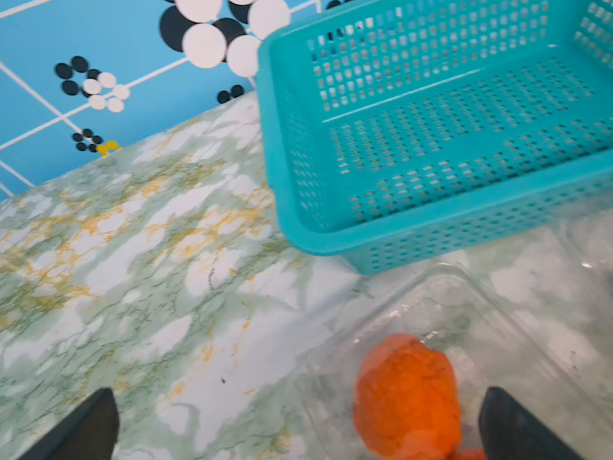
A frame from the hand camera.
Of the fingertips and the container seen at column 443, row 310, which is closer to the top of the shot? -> The container seen at column 443, row 310
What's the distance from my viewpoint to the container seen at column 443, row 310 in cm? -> 28.1 centimetres
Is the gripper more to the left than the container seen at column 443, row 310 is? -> Yep
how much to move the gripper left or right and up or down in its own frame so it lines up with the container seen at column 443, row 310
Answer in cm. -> Right: 11.6 centimetres and down: 11.1 centimetres
